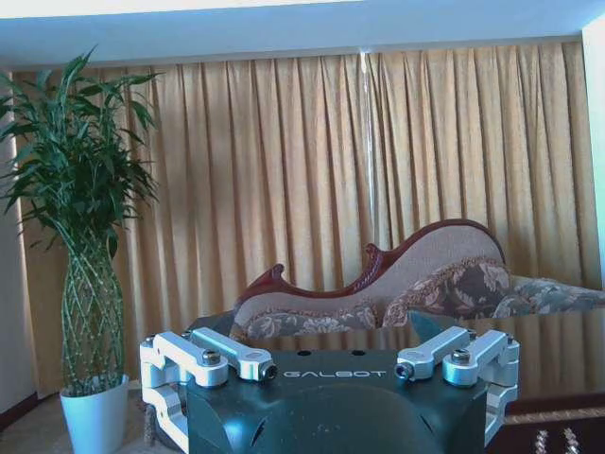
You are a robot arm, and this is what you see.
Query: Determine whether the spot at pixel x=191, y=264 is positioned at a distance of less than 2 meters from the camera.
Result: Nope
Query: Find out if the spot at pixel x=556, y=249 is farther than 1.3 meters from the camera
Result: Yep
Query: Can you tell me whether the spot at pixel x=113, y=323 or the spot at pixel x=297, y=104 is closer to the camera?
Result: The spot at pixel x=113, y=323
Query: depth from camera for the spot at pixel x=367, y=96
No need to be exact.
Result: 2.8 meters
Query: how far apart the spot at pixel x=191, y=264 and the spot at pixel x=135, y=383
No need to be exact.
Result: 0.9 meters
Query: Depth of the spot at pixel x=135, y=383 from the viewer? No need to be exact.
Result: 2.6 meters
